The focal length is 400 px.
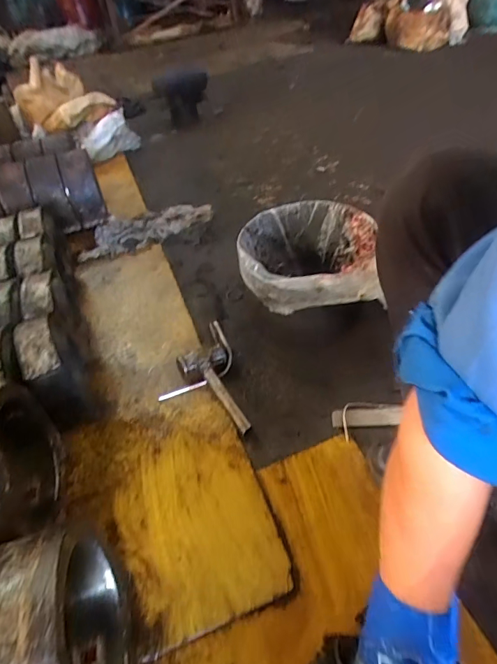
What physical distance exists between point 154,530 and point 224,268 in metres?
0.716

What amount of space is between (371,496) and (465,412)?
416mm

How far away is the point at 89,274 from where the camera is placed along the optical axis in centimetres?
114.9

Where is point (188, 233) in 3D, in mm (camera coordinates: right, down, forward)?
(-183, -300, 1239)

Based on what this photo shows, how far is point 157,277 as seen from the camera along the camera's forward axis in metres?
1.112

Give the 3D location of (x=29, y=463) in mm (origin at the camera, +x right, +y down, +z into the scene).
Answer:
(-352, 212, 651)

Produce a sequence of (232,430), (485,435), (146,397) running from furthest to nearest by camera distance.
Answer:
(146,397)
(232,430)
(485,435)

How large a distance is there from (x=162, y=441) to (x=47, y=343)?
259 mm

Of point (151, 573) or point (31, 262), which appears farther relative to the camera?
point (31, 262)

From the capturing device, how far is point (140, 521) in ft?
2.053

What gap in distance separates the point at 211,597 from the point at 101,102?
190.8 cm

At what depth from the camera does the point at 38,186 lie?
1143mm

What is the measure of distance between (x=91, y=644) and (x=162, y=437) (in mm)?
309

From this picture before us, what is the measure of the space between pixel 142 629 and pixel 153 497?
17.9cm

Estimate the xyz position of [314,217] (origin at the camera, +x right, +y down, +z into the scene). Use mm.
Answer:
(152, -264, 932)

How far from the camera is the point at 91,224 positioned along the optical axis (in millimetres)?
1311

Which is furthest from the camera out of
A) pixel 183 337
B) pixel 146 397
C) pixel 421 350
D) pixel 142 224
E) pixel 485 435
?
pixel 142 224

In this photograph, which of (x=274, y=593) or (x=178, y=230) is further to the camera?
(x=178, y=230)

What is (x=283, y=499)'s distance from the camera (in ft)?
2.098

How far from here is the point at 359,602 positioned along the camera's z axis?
0.529 metres

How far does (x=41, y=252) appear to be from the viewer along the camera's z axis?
89.5 centimetres

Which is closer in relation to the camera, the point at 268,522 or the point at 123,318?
the point at 268,522

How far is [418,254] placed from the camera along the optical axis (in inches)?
15.60
